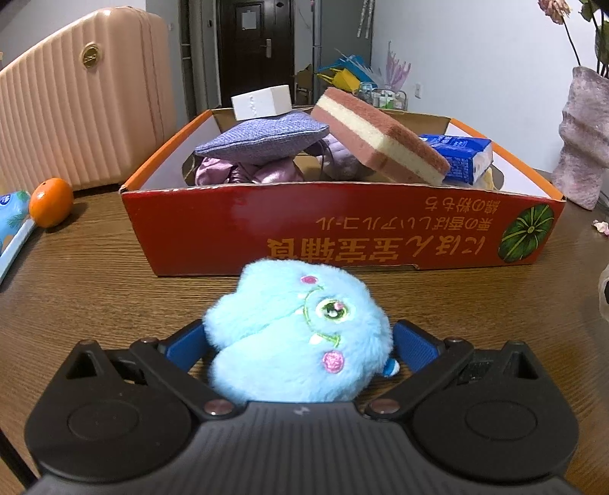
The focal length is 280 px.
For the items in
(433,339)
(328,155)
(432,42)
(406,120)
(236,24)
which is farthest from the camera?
(236,24)

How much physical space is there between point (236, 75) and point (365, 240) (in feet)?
15.415

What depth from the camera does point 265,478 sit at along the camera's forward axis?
38 mm

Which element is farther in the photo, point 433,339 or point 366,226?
point 366,226

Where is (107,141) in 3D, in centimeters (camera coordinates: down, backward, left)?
(-13.3, -25.7, 23.0)

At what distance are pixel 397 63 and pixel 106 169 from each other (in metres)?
2.087

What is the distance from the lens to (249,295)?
0.138 m

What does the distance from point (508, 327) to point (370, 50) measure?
293.0 cm

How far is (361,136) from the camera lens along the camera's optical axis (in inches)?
6.30

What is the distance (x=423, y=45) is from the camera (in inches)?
48.00

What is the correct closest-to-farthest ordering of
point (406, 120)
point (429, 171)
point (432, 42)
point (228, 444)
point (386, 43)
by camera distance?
point (228, 444) < point (429, 171) < point (406, 120) < point (432, 42) < point (386, 43)

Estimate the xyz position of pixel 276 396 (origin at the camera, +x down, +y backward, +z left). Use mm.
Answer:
(56, -101, 10)

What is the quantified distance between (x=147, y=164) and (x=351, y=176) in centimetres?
18.8

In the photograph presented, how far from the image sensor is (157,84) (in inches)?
11.25

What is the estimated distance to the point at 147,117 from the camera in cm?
28.0

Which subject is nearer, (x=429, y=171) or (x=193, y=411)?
(x=193, y=411)

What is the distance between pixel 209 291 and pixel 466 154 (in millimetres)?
208

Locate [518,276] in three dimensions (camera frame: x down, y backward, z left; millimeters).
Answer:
(19, -190, -182)

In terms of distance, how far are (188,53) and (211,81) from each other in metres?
0.800

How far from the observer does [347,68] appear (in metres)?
2.060

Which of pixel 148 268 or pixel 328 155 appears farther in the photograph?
pixel 328 155

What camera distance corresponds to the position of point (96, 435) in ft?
0.127

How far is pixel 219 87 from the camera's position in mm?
3884
